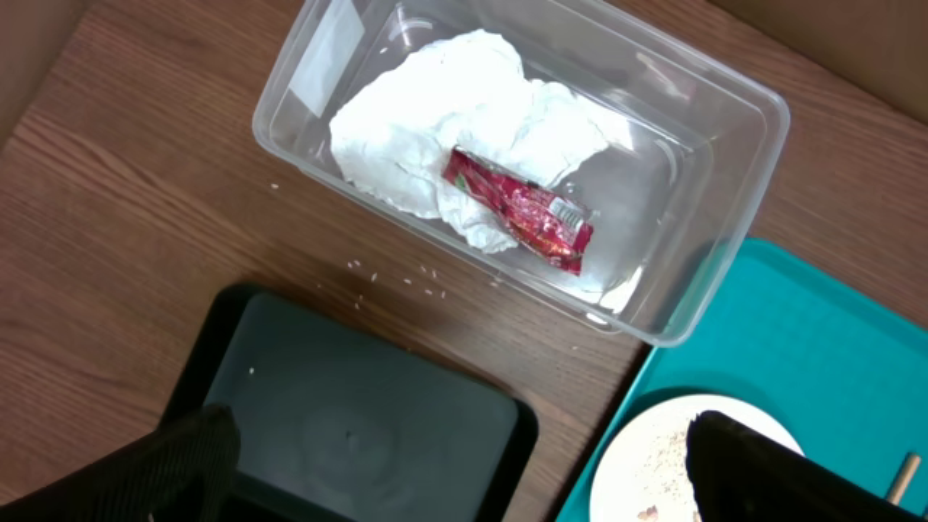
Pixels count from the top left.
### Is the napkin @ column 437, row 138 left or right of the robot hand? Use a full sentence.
Aligning the TCP with the napkin @ column 437, row 138 requires a shift to the left.

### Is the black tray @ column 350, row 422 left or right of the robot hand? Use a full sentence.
Aligning the TCP with the black tray @ column 350, row 422 requires a shift to the left.

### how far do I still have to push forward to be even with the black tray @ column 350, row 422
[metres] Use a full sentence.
Projected onto the approach axis, the distance from the fingertips to the black tray @ column 350, row 422 comes to 0.23 metres.

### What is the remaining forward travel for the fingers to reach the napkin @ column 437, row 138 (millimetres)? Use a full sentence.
The approach-axis offset between the TCP and the napkin @ column 437, row 138 is 313 millimetres.

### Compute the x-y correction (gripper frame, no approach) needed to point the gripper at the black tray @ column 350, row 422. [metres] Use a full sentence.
The in-plane displacement from the gripper axis to the black tray @ column 350, row 422 amounts to 0.10 metres left and 0.22 metres down.

